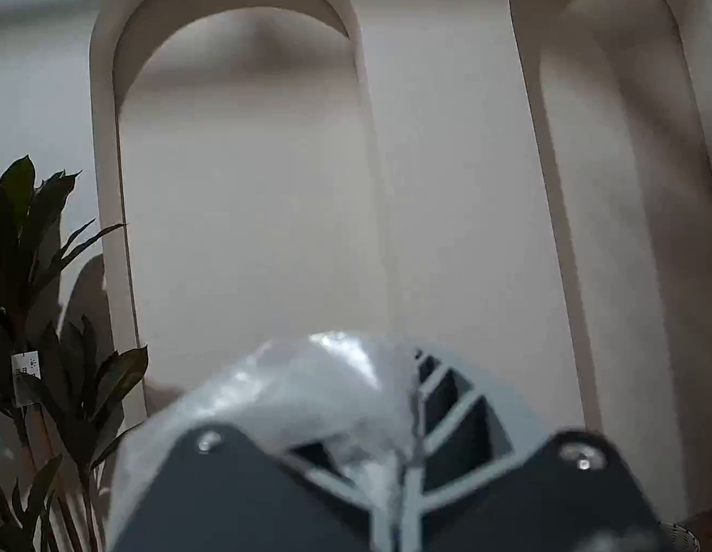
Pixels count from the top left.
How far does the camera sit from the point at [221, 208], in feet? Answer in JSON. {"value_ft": 5.4}
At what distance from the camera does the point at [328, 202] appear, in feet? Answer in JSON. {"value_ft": 5.5}
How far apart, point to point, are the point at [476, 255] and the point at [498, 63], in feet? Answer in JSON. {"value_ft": 2.0}
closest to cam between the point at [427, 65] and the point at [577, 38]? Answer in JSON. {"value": "point at [427, 65]"}
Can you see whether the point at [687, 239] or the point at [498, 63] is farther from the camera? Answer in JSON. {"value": "point at [687, 239]"}
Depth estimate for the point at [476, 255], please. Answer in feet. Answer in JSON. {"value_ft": 5.0}
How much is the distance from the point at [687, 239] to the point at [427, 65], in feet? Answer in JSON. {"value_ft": 3.8}
